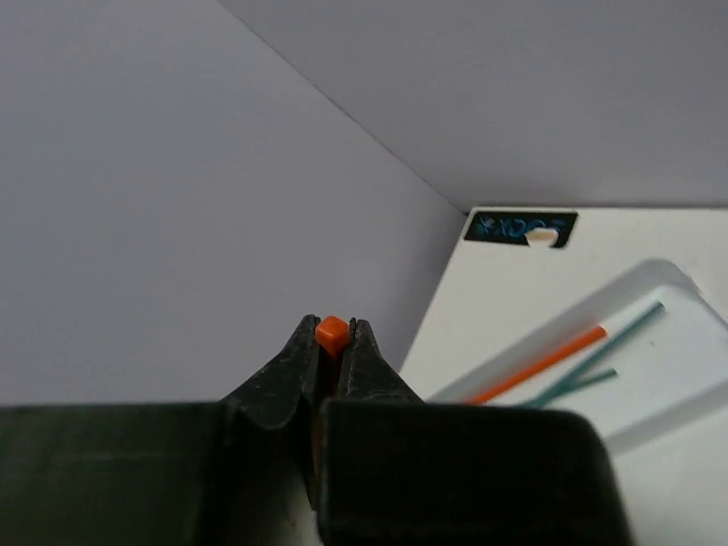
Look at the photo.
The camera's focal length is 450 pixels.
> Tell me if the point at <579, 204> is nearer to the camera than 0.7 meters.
yes
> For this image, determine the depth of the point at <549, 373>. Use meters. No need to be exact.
Its depth is about 0.31 meters.
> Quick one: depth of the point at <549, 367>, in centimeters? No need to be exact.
31 centimeters from the camera.
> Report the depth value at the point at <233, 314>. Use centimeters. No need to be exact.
37 centimeters, roughly.
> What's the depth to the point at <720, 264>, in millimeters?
Approximately 266 millimeters.
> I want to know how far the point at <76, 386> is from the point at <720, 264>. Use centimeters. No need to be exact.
It's about 43 centimeters.
